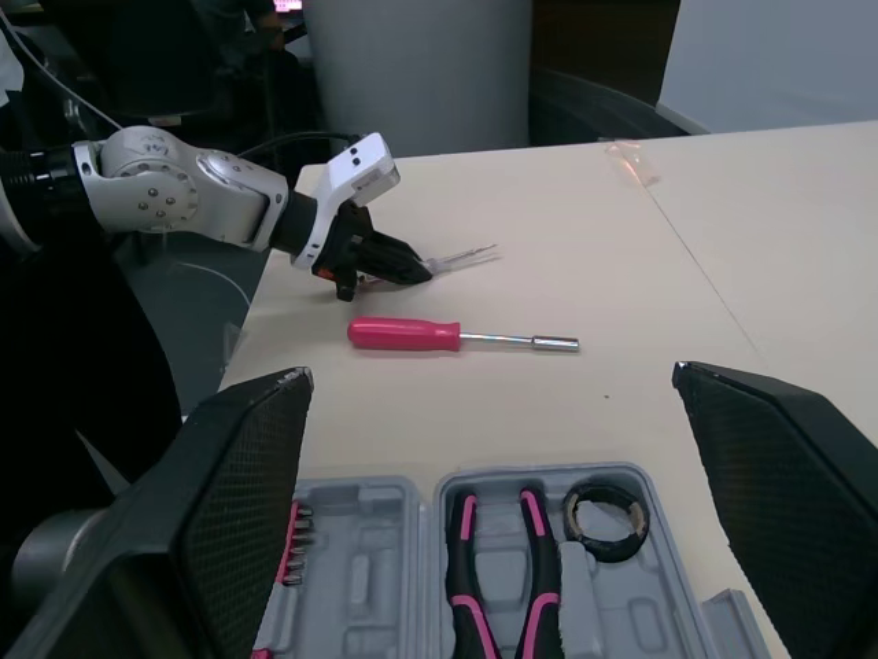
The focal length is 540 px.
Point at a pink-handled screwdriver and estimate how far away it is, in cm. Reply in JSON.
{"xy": [366, 332], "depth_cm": 42.0}
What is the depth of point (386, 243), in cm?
45.7
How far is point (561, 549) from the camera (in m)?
0.268
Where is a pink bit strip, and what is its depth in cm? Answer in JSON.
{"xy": [461, 600], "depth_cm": 25.2}
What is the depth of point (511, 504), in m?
0.300
